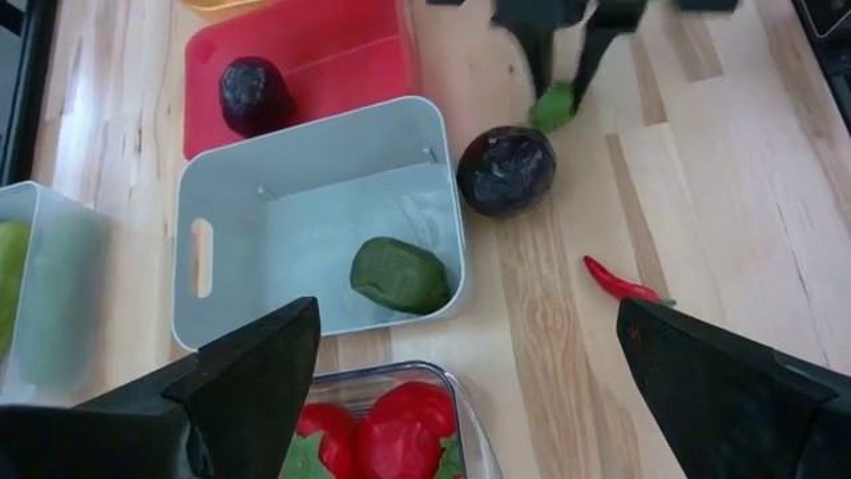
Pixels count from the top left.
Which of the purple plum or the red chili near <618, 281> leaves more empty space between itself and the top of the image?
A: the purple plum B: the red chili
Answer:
B
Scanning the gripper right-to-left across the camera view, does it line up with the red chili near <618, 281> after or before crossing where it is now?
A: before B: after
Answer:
A
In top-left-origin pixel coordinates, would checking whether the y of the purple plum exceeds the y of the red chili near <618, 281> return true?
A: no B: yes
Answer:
A
